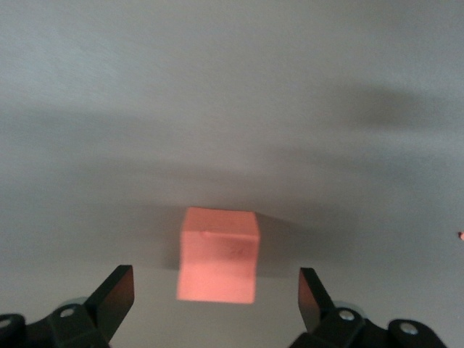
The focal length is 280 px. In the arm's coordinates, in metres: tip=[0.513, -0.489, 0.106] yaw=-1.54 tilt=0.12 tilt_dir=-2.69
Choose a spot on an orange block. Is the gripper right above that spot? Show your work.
Orange block: at (218, 255)
Where the gripper would land: (217, 242)
Error right in the image ≈ 0.001 m
Error up in the image ≈ -0.011 m
Image right, in the arm's axes = (cos(yaw), sin(yaw)) = (cos(-1.54), sin(-1.54)) = (0.031, -1.000)
Image up, in the arm's axes = (-sin(yaw), cos(yaw)) = (1.000, 0.031)
Move = error right × image right + error up × image up = 0.001 × (0.031, -1.000) + (-0.011) × (1.000, 0.031) = (-0.011, -0.001) m
Goal = tip + move = (0.513, -0.489) + (-0.011, -0.001) = (0.502, -0.490) m
Length of the move = √((-0.011)² + (-0.001)²) = 0.011 m
Lined up (within 0.02 m)? 0.011 < 0.02, so yes
